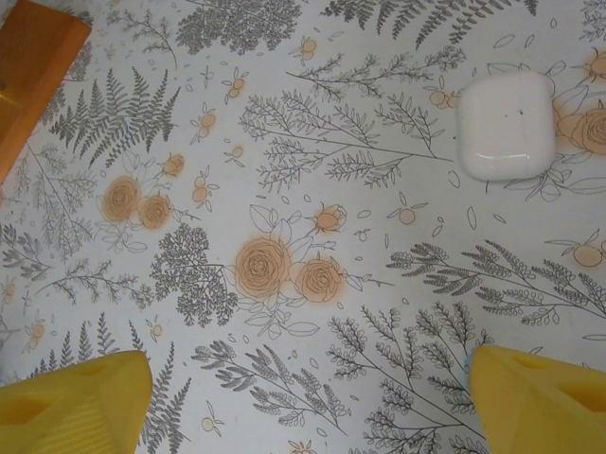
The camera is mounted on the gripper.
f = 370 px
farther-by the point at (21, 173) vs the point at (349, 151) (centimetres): 12.5
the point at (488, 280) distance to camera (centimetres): 19.4
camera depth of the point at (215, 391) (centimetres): 23.5
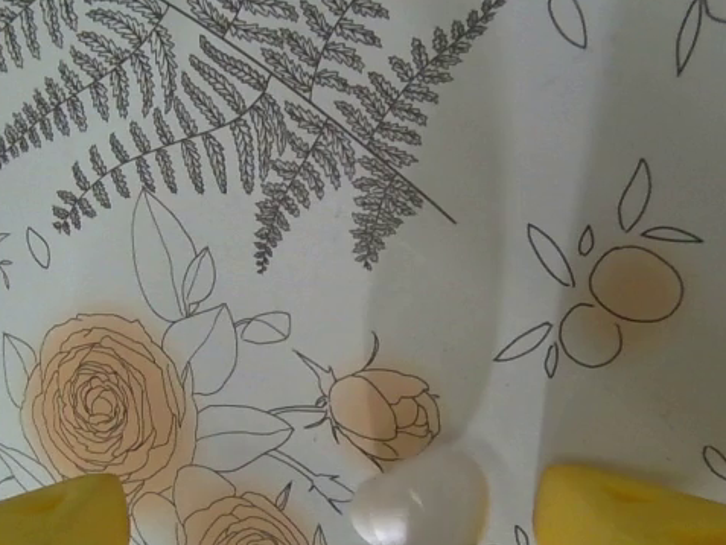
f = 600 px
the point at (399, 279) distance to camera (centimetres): 10.0
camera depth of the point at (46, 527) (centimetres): 7.0
